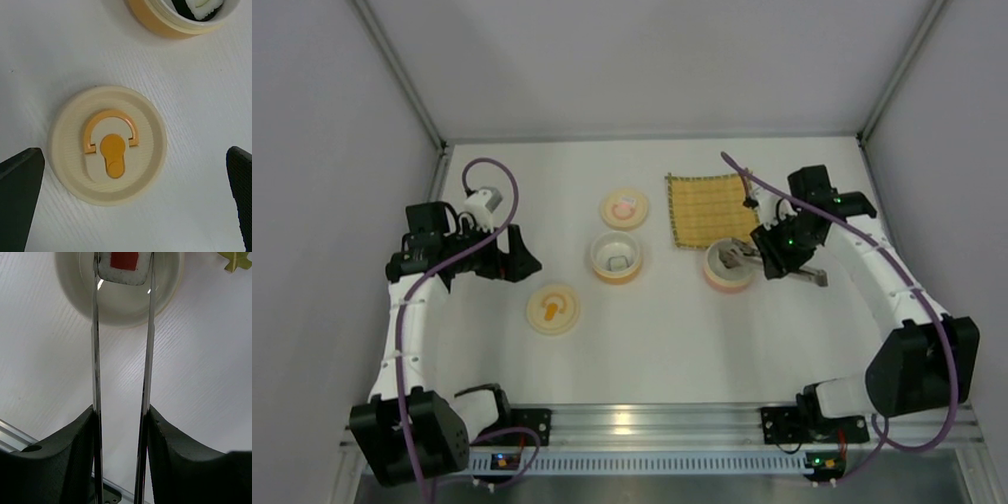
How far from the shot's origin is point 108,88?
0.298 meters

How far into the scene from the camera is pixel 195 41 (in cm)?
34.8

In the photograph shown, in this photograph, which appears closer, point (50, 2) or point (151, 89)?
point (50, 2)

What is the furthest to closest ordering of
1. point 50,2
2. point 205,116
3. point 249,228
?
point 205,116
point 50,2
point 249,228

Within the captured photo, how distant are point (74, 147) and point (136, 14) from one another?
144 mm

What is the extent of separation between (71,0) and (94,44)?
46mm

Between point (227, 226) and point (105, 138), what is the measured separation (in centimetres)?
18.9

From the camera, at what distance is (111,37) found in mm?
314

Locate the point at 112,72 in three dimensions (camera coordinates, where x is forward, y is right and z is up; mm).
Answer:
(316, -14, 54)

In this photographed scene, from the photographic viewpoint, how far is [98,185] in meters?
0.304

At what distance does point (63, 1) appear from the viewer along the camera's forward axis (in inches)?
11.69

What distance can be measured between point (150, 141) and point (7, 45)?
162mm

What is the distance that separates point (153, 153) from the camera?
0.323m

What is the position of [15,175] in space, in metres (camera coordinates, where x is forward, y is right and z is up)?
(0.117, -0.040, -0.018)

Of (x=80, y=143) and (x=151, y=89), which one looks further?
(x=151, y=89)

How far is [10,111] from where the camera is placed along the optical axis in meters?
0.285

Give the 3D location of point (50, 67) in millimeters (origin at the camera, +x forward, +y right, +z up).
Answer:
(295, -70, 54)

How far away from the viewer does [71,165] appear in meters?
0.294

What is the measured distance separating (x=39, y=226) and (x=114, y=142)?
104 millimetres

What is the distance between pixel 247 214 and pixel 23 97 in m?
0.225

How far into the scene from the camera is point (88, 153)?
0.972 feet

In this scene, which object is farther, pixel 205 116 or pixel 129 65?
pixel 205 116

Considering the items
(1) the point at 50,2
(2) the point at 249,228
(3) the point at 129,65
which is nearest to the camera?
(2) the point at 249,228
